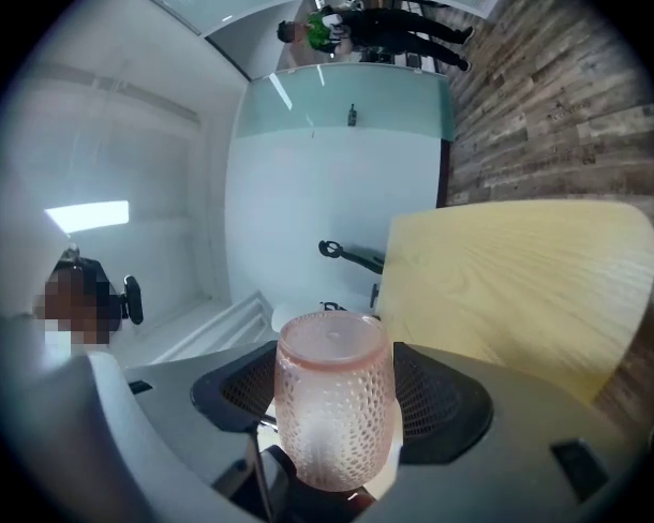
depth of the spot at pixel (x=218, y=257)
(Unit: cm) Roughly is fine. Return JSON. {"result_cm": 206}
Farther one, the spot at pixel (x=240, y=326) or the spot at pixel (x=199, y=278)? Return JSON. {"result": "spot at pixel (x=199, y=278)"}
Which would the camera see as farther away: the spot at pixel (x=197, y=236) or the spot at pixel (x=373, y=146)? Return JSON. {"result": "spot at pixel (x=197, y=236)"}
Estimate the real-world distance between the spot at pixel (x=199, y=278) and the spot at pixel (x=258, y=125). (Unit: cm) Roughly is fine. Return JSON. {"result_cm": 237}
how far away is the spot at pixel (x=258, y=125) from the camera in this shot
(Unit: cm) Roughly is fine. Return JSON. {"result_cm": 145}
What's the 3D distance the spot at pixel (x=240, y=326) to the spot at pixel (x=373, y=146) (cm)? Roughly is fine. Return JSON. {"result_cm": 230}
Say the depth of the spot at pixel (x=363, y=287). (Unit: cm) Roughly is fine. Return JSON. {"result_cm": 164}
